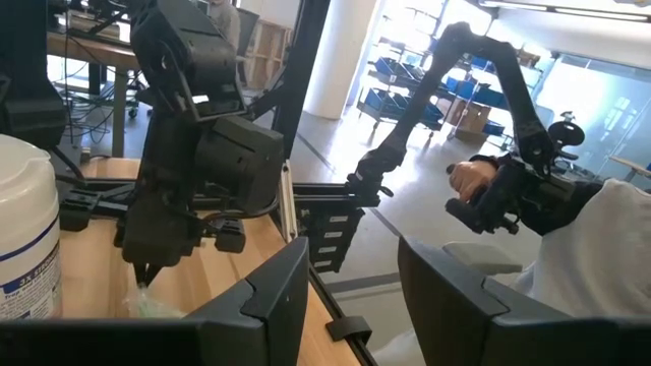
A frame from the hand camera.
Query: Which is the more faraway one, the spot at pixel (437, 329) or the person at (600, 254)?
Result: the person at (600, 254)
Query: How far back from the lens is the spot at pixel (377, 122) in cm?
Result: 483.0 cm
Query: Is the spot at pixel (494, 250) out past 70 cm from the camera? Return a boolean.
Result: true
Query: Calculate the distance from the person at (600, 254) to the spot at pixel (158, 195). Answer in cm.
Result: 74.9 cm
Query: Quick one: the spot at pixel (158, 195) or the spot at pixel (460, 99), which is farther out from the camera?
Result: the spot at pixel (460, 99)
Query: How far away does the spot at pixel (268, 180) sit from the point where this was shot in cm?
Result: 29.9 cm
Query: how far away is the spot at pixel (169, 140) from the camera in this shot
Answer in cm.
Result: 28.6 cm
